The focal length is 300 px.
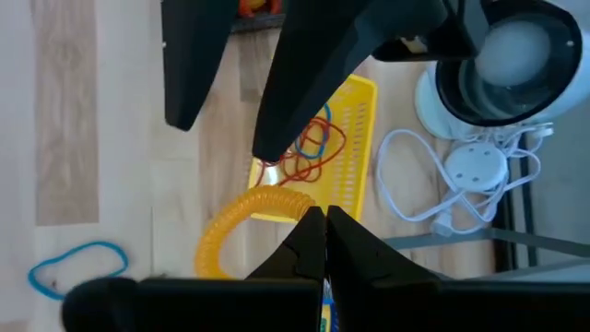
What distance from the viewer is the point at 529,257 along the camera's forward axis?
41.6 cm

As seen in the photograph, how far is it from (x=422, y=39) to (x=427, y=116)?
275 mm

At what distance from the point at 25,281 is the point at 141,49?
0.743 ft

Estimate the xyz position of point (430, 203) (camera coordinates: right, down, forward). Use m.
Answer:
(0.181, 0.049, 0.397)

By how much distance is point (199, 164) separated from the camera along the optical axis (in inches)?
11.84

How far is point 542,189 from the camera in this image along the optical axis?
45.4cm

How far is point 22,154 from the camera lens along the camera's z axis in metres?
0.25

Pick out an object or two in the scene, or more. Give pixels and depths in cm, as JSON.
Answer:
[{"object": "orange coil", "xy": [294, 205], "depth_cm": 12.3}, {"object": "yellow tray", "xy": [343, 151], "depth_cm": 33.2}]

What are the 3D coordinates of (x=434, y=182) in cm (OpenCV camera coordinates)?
(18.8, 2.1, 40.1)

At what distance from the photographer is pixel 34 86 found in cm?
25.8

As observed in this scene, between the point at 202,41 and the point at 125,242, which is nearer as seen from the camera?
the point at 202,41

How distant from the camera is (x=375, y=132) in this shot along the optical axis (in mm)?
374

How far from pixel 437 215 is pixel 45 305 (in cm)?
41.7

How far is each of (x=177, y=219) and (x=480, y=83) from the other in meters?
0.34

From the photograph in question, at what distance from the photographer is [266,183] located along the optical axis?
1.049ft

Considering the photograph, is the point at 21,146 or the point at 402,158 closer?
the point at 21,146

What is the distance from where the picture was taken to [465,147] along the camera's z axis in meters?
0.40

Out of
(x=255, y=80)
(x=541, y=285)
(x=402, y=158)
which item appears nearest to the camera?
(x=541, y=285)
